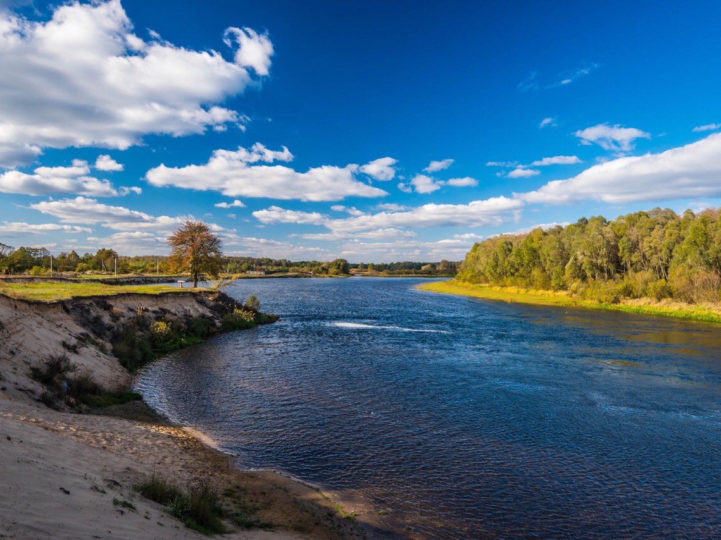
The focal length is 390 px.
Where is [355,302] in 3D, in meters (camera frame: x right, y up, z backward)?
(-0.86, -6.44, -75.35)

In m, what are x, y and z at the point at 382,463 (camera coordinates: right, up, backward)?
(0.72, -6.13, -12.21)

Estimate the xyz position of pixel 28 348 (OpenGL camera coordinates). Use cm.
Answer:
(-1383, -332, -1678)

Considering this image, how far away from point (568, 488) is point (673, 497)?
2827 mm

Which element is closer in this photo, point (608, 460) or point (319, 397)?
point (608, 460)

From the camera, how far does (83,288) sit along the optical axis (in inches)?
1356

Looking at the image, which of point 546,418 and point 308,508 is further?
point 546,418

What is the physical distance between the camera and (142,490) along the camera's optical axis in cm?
848

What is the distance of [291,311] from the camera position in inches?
2315

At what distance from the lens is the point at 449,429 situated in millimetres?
15080

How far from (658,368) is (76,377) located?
106ft

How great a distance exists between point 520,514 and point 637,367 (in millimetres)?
20847

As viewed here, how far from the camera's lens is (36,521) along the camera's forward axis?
5.70 m

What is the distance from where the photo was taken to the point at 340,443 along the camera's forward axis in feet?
44.6

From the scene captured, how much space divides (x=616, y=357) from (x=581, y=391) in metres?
10.8

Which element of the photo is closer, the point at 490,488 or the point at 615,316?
the point at 490,488

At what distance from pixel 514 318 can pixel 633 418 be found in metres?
36.5

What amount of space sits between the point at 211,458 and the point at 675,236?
74.2 m

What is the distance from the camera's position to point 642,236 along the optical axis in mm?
68520

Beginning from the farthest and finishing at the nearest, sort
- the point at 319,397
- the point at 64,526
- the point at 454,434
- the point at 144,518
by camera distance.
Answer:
the point at 319,397 > the point at 454,434 > the point at 144,518 > the point at 64,526

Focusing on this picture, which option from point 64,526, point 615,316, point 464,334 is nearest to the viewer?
point 64,526

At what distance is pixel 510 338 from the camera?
36.0m

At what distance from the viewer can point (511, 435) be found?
14474 millimetres
